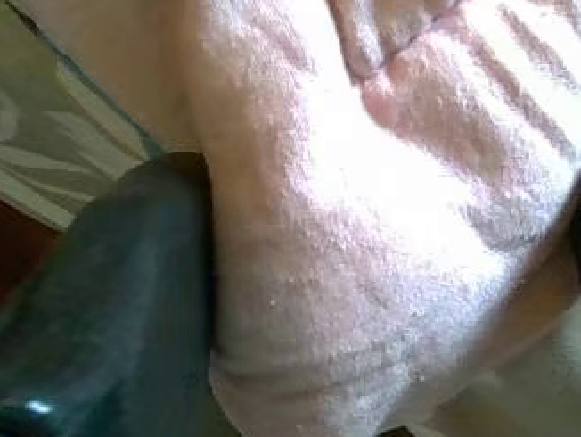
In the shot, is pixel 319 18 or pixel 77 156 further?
pixel 77 156

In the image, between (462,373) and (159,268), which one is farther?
(462,373)

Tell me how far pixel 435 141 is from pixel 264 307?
0.086ft

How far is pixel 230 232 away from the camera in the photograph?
0.079 m

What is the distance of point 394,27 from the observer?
3.05 inches

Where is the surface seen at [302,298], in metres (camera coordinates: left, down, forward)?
(-0.001, 0.009, 0.077)

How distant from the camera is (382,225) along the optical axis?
3.00 inches

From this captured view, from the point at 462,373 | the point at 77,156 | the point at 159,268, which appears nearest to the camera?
the point at 159,268

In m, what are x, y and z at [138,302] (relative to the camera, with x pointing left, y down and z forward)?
(0.013, 0.007, 0.064)

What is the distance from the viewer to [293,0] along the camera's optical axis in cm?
7.6

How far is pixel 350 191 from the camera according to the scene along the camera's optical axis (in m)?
0.076

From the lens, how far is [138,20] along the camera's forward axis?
0.085 meters

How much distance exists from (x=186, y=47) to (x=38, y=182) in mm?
99

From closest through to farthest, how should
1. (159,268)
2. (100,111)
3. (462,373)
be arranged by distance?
(159,268) → (462,373) → (100,111)

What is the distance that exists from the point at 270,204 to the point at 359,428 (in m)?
0.031

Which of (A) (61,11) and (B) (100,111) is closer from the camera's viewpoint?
(A) (61,11)

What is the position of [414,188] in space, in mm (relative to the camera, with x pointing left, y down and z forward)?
(-14, -3, 78)

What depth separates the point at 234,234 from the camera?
0.079 m

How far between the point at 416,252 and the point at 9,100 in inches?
4.03

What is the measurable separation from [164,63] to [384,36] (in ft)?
0.086

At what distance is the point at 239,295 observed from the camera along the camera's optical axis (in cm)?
8.0

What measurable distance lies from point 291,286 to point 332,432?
2.2 cm

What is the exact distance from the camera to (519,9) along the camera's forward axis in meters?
0.076
